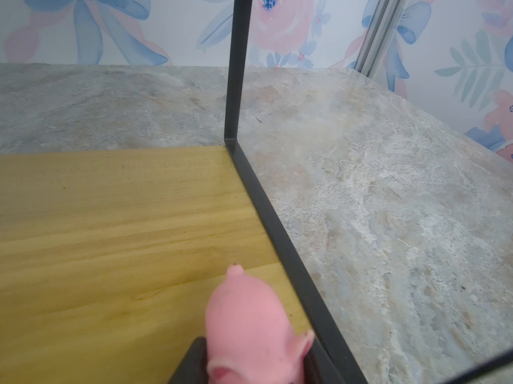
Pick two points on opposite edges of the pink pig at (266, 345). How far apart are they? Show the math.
Actual size ≈ 3.3 cm
Opposite edges: (207, 345), (311, 345)
Size in the image = 311 - 207 = 104 px
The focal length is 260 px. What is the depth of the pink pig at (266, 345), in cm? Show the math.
Depth = focal length · actual size / size in the image = 260 · 3.3 / 104 = 8.2 cm
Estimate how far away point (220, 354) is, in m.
0.08
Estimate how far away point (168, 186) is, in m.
0.19
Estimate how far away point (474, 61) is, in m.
0.43
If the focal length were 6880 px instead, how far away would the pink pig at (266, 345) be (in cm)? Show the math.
Depth = focal length · actual size / size in the image = 6880 · 3.3 / 104 = 218.3 cm
